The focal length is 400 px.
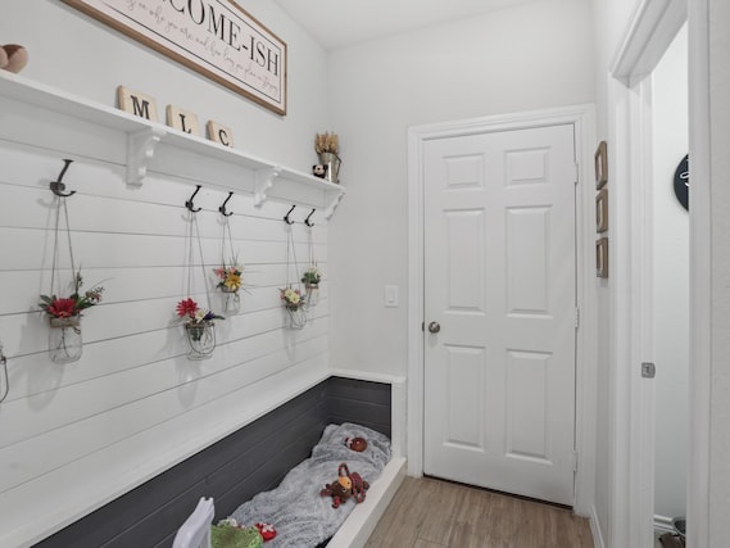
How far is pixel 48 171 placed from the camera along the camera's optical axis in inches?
43.9

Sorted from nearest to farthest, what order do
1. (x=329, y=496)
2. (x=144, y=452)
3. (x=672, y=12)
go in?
(x=672, y=12) → (x=144, y=452) → (x=329, y=496)

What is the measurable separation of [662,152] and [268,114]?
1.98 metres

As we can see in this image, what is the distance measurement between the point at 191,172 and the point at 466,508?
7.07 feet

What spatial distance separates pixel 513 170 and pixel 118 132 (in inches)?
74.7

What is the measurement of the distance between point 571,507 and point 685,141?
193cm

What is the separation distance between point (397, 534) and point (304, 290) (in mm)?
1356

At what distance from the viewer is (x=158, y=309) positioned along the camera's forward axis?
1.45 metres

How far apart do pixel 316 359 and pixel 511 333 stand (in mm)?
1171

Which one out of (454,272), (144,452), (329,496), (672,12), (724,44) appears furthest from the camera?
(454,272)

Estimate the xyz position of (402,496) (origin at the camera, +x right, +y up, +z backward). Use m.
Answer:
(0.21, -1.25, -2.26)

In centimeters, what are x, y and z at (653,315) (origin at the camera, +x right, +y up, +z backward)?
(105, -15, -151)

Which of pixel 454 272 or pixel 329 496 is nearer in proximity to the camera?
pixel 329 496

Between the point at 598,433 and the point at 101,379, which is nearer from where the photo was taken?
the point at 101,379

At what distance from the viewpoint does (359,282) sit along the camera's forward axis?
2.59 metres

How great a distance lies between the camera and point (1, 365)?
1.01 metres

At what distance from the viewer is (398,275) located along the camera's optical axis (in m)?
2.50

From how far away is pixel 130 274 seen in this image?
1351mm

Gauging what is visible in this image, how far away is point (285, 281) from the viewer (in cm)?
222

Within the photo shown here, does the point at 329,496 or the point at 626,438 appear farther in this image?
the point at 329,496

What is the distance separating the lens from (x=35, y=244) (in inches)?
42.7

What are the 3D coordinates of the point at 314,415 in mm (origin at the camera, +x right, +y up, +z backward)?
(-307, -857, -2413)

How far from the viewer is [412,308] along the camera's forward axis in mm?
2449
